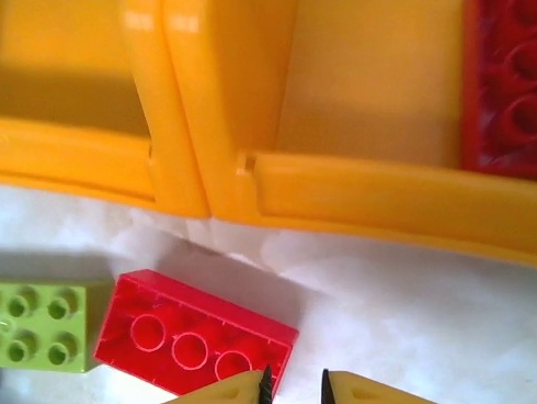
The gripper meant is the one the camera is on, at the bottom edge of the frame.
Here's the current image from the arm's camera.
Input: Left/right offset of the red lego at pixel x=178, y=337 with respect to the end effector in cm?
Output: left by 4.0
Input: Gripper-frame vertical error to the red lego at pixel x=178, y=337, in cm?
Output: down by 2.5
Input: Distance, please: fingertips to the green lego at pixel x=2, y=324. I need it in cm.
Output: 12.5
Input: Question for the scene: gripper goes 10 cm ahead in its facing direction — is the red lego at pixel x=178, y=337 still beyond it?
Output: No.
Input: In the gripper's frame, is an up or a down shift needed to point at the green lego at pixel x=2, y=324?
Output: down
